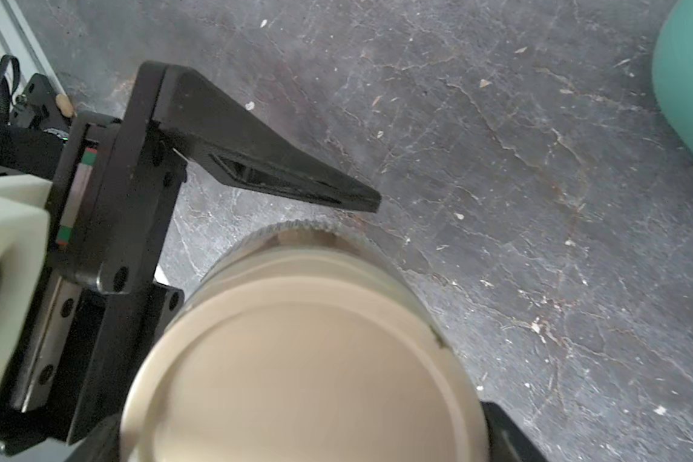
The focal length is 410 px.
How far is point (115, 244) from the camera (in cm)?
12.9
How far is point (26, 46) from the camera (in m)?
0.452
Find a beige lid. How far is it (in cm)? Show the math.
Pixel: (303, 432)
Opposite edges: (124, 406), (481, 406)
Size in pixels = 481 - 124 = 357 px
Actual size ≈ 7.6 cm
Depth = focal length * actual size / size in pixels = 410 * 7.6 / 357 = 8.7 cm
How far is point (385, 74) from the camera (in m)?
0.272
